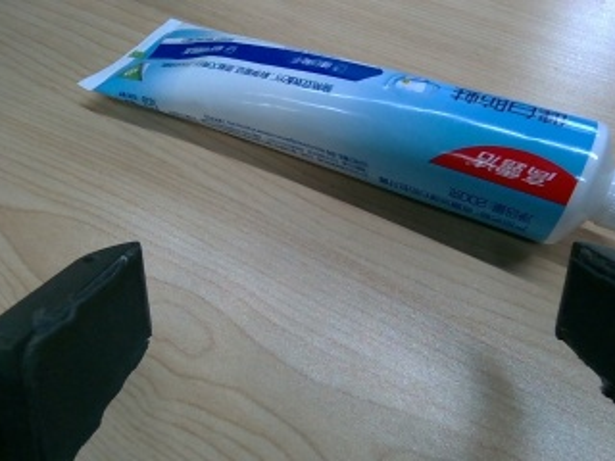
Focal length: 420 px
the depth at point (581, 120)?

11.4cm

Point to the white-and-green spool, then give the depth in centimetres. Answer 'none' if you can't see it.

none

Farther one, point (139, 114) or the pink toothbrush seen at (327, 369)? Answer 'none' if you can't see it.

none

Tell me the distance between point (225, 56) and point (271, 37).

6.0cm

